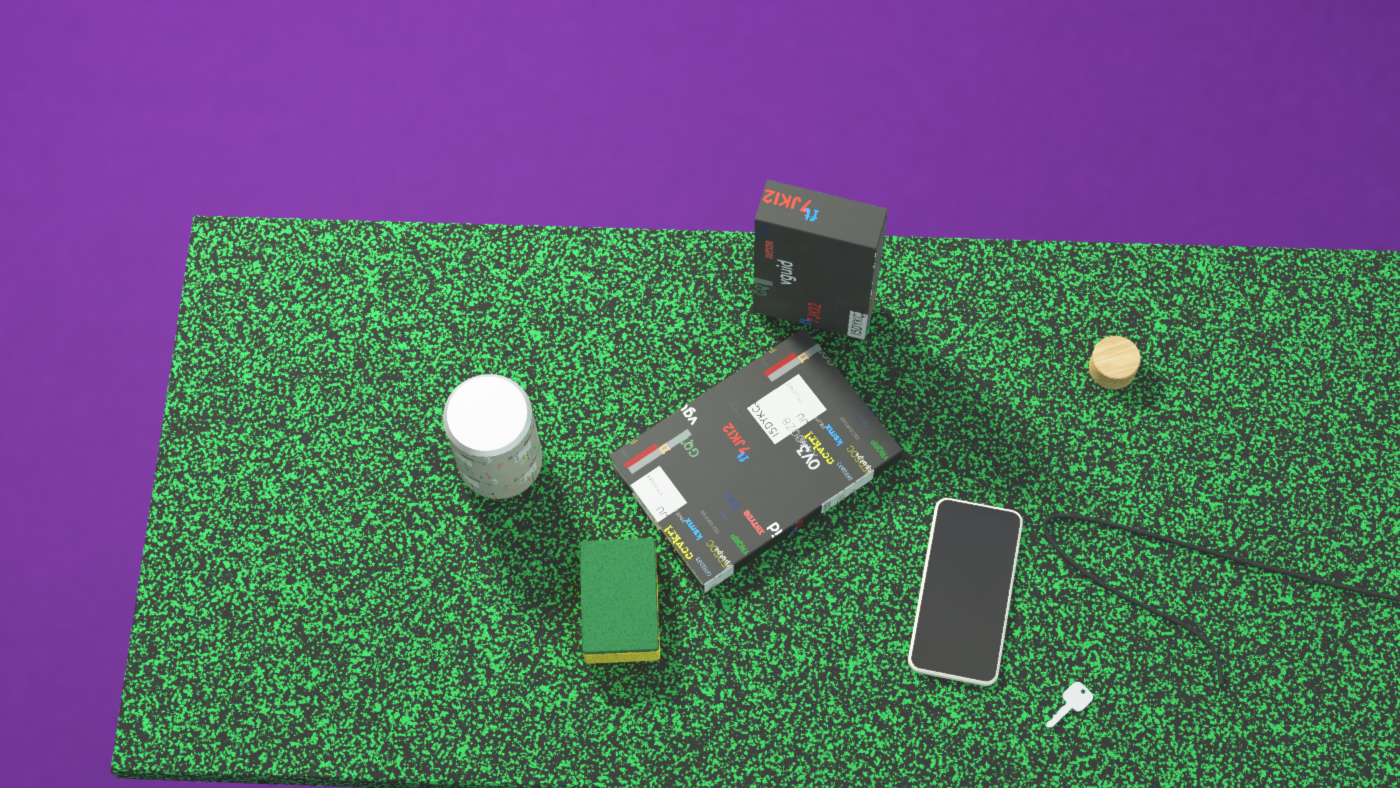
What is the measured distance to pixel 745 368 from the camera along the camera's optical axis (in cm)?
186.5

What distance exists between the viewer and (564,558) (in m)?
1.82

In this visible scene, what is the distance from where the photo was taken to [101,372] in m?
2.67

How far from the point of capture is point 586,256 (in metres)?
1.93

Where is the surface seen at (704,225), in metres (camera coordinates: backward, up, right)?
(-2.738, 0.217, 0.006)

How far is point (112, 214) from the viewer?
2.76 m

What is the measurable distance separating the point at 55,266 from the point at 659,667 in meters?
1.30

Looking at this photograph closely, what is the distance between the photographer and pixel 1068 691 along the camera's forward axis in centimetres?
176.7

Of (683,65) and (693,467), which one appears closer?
(693,467)

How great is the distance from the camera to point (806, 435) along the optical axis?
1.84 metres

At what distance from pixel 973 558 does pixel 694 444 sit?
258 mm

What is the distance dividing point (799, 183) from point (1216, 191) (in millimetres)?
539

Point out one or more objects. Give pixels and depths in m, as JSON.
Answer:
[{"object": "can", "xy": [493, 436], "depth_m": 1.749}, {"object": "box", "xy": [817, 258], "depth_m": 1.776}]

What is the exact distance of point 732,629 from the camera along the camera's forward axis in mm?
1796

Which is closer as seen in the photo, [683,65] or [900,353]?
[900,353]

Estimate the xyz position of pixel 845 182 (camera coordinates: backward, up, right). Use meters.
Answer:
(-2.759, 0.275, 0.189)

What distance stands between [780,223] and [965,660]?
1.300 ft

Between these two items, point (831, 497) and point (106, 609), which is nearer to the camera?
point (831, 497)
